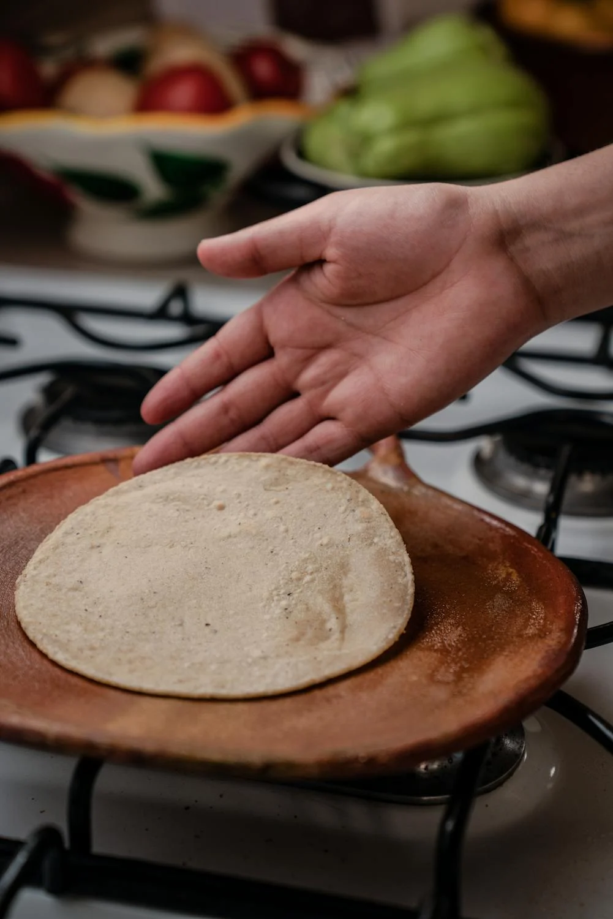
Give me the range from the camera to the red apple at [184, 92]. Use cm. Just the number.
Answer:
101.1
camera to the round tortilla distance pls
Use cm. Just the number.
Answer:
67.1
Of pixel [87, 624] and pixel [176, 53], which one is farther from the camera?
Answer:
pixel [176, 53]
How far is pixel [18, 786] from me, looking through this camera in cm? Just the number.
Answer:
65.6
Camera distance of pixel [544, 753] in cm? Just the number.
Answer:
67.0
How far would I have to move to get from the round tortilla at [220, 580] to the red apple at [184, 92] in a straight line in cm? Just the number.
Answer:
44.9
